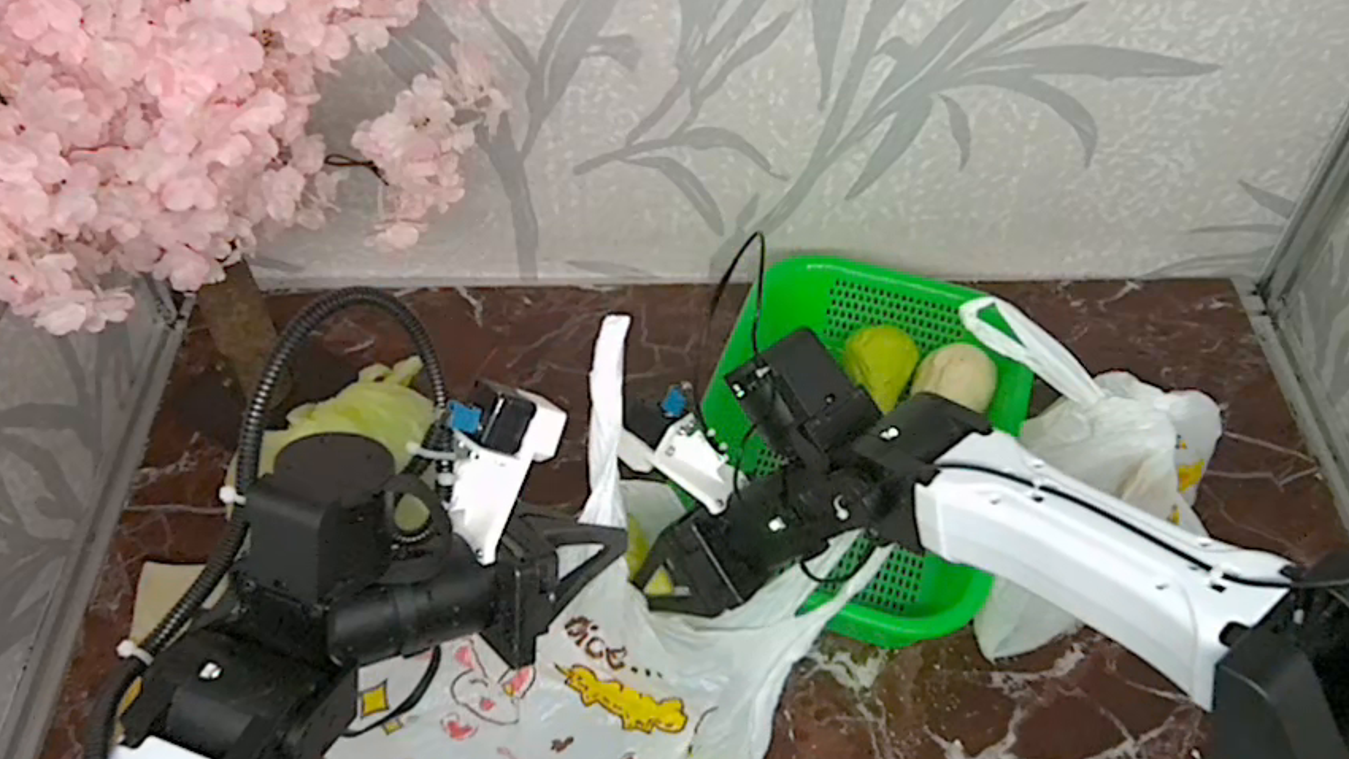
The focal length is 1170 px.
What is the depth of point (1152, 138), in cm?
114.9
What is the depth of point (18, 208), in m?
0.723
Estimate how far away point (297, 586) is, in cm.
54.6
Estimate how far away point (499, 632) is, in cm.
63.3
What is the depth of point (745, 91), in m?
1.103
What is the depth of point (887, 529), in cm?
64.9
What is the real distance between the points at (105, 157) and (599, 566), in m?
0.435
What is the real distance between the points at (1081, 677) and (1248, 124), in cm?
56.7
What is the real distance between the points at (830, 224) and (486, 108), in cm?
46.5
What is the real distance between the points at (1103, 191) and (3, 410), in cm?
105.6
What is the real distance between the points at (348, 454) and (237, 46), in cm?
34.0
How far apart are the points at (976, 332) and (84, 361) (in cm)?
83.4
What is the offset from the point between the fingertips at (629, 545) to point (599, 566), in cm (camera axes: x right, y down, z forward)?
-1.7, 1.0, -1.3
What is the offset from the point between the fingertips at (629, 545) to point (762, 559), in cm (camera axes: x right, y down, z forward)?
8.4, 1.6, 5.0
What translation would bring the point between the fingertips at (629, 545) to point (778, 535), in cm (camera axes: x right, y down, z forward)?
9.3, -0.1, 3.6
